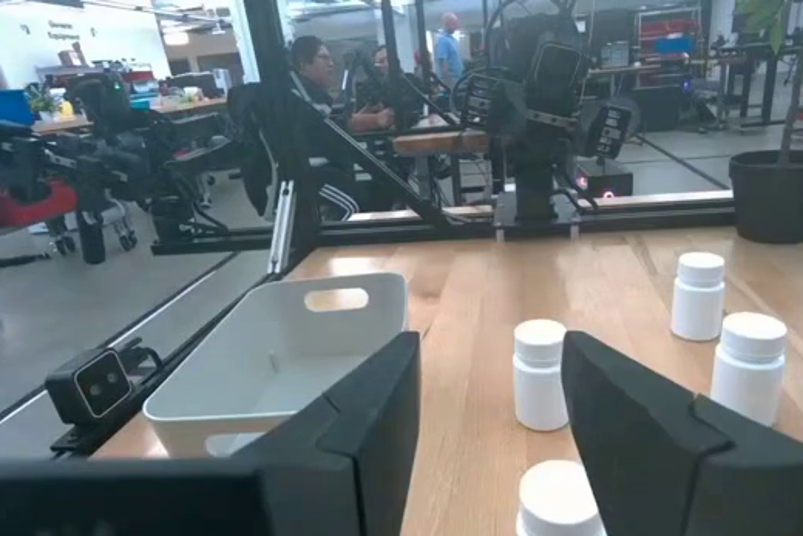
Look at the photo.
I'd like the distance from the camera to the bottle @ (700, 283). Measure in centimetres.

42.9 cm

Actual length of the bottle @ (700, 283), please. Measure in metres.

0.078 m

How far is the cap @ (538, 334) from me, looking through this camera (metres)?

0.342 m

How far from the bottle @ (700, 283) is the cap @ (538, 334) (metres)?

0.182 m

